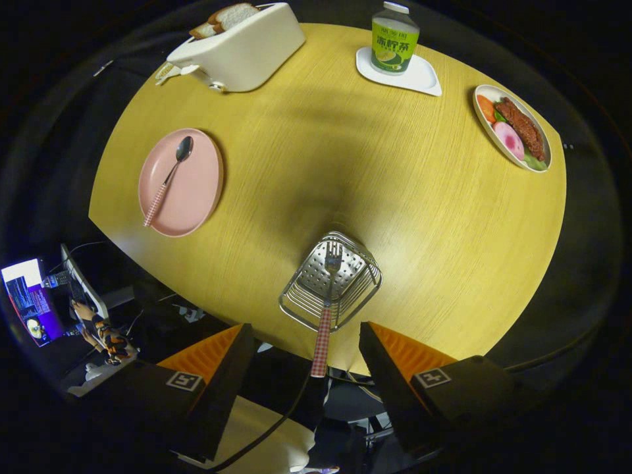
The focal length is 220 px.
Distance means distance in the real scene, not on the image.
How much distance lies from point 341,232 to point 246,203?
0.145m

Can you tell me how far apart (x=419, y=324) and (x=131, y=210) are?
24.33 inches

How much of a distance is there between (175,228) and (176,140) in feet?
0.609

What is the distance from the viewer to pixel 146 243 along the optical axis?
351 millimetres

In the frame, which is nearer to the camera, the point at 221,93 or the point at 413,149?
the point at 413,149

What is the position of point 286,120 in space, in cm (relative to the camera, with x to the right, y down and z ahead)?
(-4.3, -20.1, 27.8)

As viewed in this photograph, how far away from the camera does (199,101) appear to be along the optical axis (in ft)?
0.969

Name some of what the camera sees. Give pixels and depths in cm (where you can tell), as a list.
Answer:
- fork (327, 303)
- spoon (168, 176): 29.8 cm
- pink plate (197, 191): 30.7 cm

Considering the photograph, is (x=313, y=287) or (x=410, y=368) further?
(x=313, y=287)

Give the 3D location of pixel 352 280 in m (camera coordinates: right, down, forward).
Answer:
(0.049, 0.066, 0.279)

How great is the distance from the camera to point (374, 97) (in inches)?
9.92

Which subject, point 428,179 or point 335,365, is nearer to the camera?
point 428,179

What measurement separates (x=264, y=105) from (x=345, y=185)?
205mm

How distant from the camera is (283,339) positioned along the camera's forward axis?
1.069 feet

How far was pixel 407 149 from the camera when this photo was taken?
0.257 m

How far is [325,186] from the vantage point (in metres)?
0.281

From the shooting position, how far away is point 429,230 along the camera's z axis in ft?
0.867

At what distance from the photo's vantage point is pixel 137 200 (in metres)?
0.339
